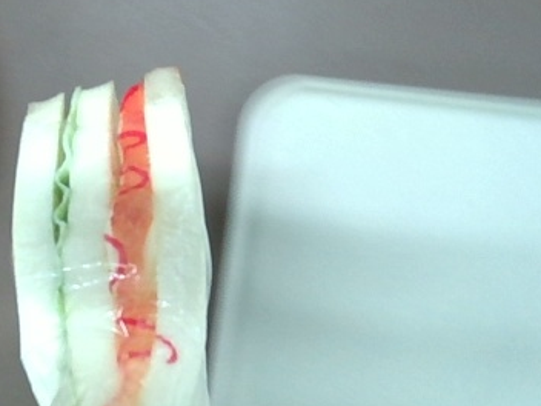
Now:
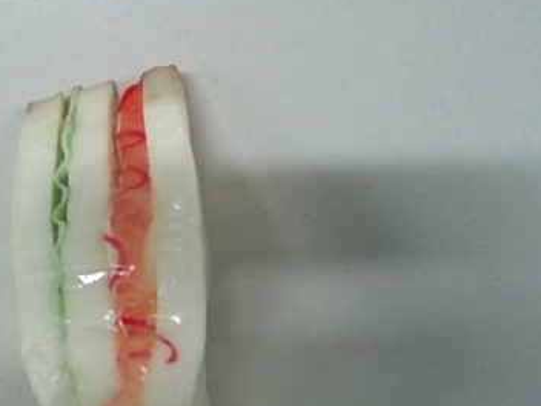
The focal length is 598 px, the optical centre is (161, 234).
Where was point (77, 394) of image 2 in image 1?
moved
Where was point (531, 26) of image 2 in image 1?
out of view
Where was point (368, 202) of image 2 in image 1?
out of view
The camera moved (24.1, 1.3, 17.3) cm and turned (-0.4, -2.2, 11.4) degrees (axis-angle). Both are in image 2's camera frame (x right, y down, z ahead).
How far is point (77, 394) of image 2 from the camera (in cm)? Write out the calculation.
In image 1: it moved, so can't triangulate
Estimated depth ≈ 13.2 cm
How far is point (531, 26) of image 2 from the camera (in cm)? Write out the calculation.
In image 1: out of view, so can't triangulate
Estimated depth ≈ 17.2 cm
